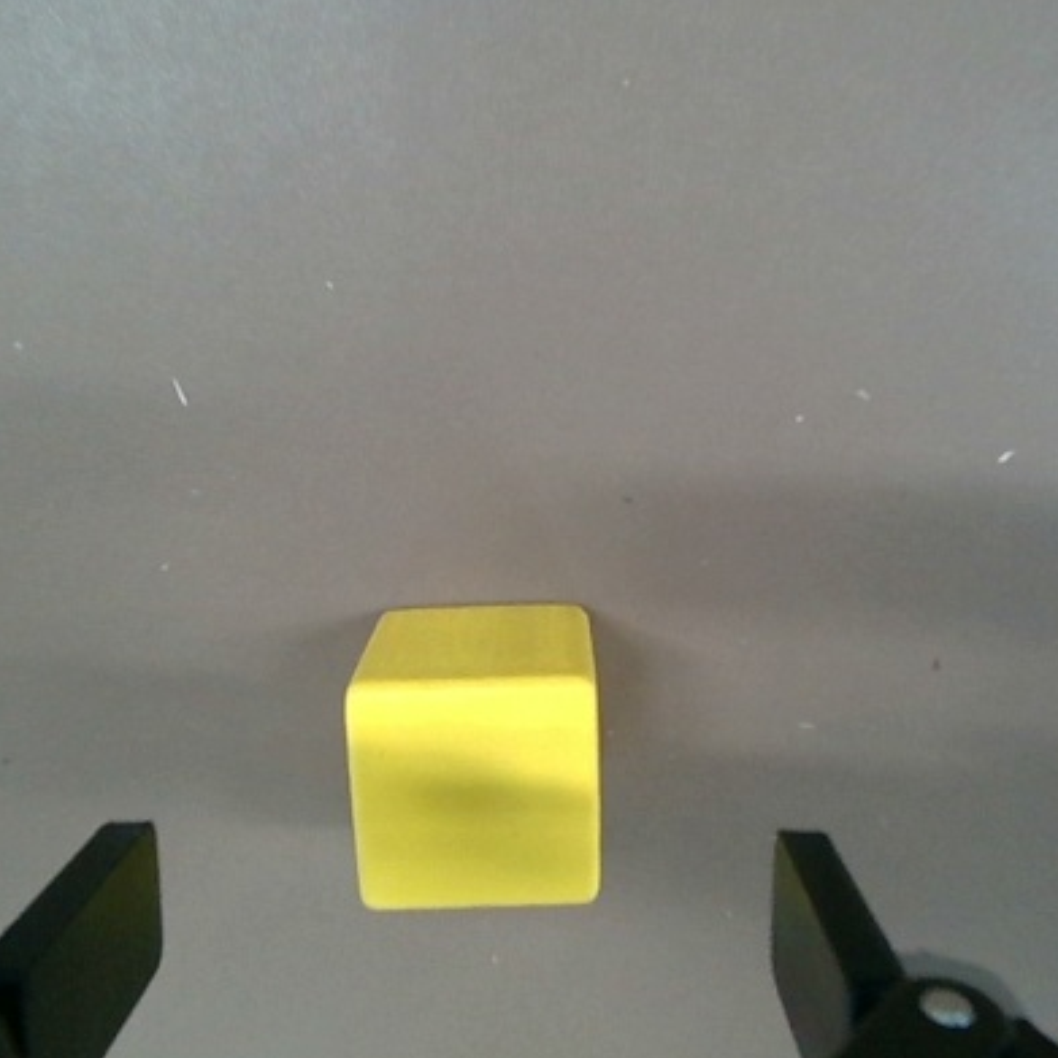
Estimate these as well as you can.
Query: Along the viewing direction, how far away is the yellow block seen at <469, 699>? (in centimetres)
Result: 20.3 cm
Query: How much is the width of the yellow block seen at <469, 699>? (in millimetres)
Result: 48 mm
